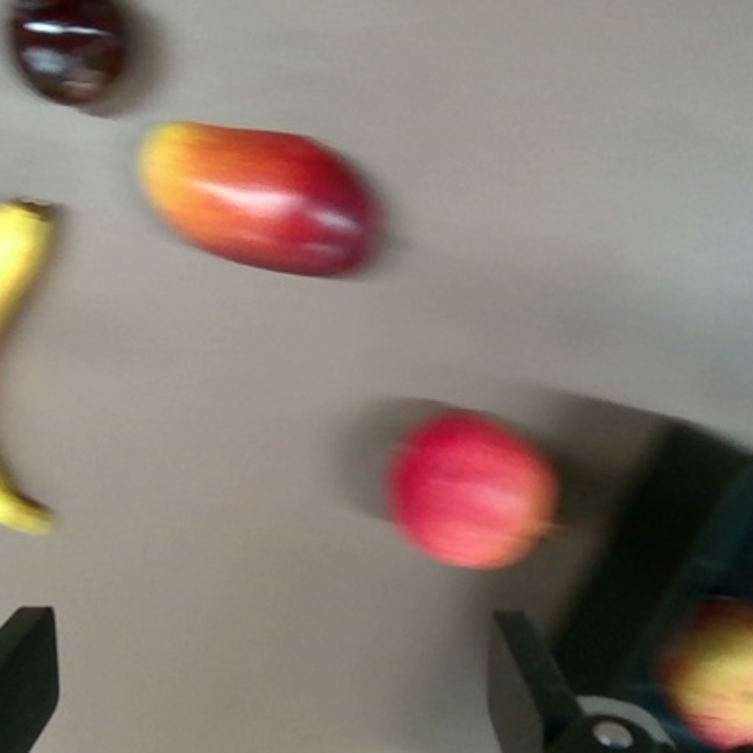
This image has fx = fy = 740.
### Sweeping your eyes across the image from right to left, which do you reach first, the pinkish-red fruit at column 473, row 490 or the mango?
the pinkish-red fruit

### Someone named the side of the mango that the pinkish-red fruit at column 473, row 490 is on and got it right. Which side did they name, right or left?
right

### Numbering the items starting from the image's left edge, which gets number 1, the dark fruit at column 70, row 36 or the apple?
the dark fruit

### Compared with the right side of the image, does the left side show more or less of the box at column 653, row 543?
less

